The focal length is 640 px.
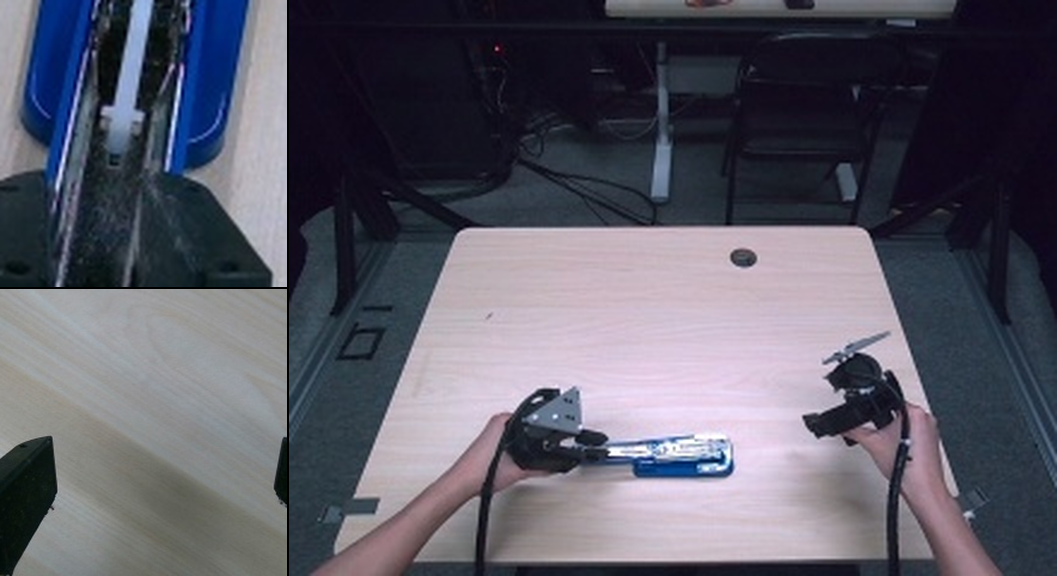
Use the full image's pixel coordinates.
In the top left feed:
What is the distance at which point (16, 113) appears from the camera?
161 mm

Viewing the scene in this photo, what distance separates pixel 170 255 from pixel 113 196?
2.3 centimetres

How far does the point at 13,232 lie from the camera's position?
8.6 cm

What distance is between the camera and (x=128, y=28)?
12.8 cm

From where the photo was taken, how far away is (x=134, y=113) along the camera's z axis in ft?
0.375

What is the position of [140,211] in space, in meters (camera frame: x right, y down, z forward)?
(-0.001, 0.011, 0.105)

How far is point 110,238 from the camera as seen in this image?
0.342ft

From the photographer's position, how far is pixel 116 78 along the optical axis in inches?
4.80

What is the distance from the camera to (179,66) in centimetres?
12.7

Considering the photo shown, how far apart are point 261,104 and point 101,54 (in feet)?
0.195

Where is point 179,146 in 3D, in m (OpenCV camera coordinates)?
(0.006, 0.001, 0.121)

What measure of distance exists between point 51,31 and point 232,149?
0.053 m

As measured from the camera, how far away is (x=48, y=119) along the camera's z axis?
0.149 metres

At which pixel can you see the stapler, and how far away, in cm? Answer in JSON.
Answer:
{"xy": [149, 37], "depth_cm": 12.8}
